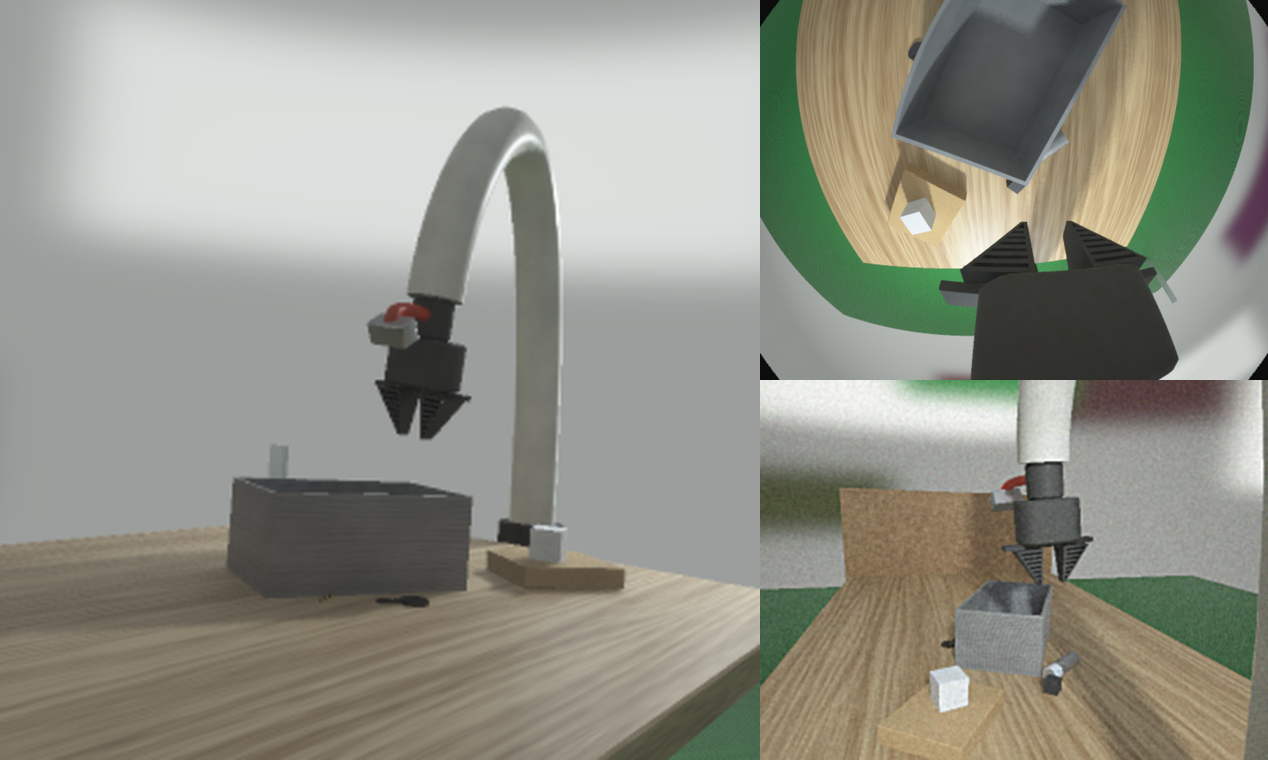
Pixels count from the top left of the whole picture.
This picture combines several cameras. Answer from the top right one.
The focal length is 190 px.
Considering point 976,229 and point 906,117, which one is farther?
point 976,229

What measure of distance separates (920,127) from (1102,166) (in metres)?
0.248

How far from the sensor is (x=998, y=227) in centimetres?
29.5

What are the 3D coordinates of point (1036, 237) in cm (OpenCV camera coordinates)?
(4.0, 8.4, 32.0)

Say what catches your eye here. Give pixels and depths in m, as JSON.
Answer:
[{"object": "block", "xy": [1014, 186], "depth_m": 0.239}, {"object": "box", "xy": [936, 196], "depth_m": 0.230}, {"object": "bin", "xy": [1001, 79], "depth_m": 0.183}]

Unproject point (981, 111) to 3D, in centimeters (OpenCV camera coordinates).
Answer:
(-3.8, -9.0, 19.9)

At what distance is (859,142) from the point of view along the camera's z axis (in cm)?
19.2

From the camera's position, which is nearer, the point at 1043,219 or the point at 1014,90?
the point at 1014,90

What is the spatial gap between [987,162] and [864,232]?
0.994ft

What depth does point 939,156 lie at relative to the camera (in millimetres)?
223

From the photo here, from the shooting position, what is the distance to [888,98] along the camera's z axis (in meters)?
0.173

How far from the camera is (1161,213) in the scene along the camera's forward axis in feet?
6.049

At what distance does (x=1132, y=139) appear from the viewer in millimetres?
242

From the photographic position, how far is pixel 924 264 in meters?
0.328

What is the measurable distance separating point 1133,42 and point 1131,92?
0.257ft

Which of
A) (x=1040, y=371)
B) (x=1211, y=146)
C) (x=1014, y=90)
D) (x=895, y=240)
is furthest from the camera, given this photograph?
(x=1211, y=146)

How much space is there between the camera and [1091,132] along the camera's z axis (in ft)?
0.760

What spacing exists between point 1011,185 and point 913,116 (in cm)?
14.2
